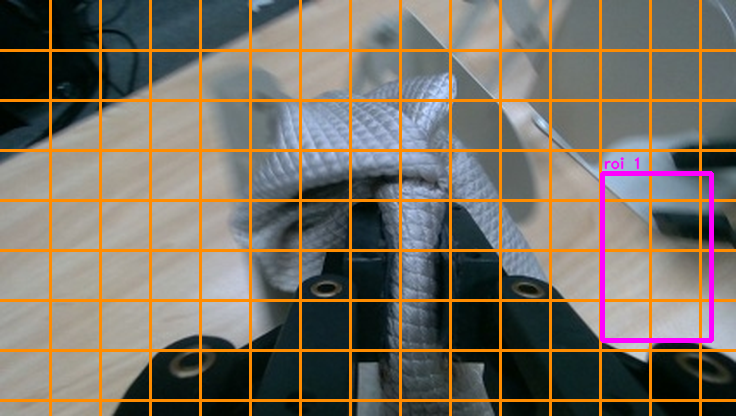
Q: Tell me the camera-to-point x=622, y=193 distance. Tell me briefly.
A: Looks like 0.283 m.
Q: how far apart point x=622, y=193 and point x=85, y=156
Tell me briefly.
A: They're about 0.475 m apart.
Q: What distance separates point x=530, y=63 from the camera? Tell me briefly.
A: About 0.331 m.
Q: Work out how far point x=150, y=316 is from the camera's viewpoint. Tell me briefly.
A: Around 0.293 m.
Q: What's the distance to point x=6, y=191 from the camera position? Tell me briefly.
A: Around 0.359 m.
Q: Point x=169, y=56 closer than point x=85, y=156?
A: Nope.
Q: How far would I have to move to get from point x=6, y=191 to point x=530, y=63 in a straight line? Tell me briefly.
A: Estimated: 0.504 m.
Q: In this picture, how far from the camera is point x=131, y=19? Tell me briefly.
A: Depth: 1.453 m.
